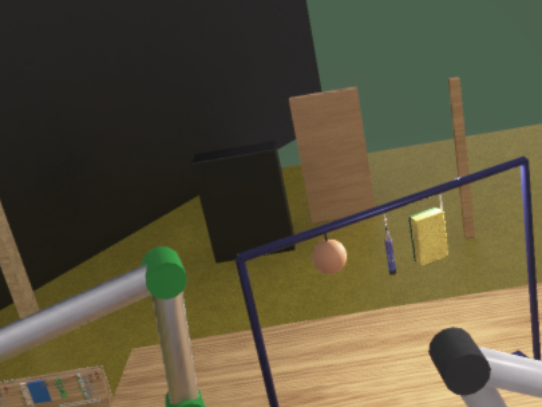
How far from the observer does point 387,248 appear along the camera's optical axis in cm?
123.0

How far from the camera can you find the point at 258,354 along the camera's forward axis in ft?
3.932

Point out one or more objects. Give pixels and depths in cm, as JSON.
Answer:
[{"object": "sponge", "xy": [428, 236], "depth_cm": 125.6}, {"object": "ball", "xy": [329, 256], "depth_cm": 116.9}]

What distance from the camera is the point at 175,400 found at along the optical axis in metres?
1.394

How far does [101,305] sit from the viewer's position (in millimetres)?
1280

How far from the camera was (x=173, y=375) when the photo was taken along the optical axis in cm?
137.4

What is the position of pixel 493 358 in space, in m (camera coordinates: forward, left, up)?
(0.938, -0.289, -0.202)

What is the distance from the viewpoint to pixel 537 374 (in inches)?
36.82

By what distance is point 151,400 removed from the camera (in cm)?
165.2

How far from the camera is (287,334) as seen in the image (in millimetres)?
1793
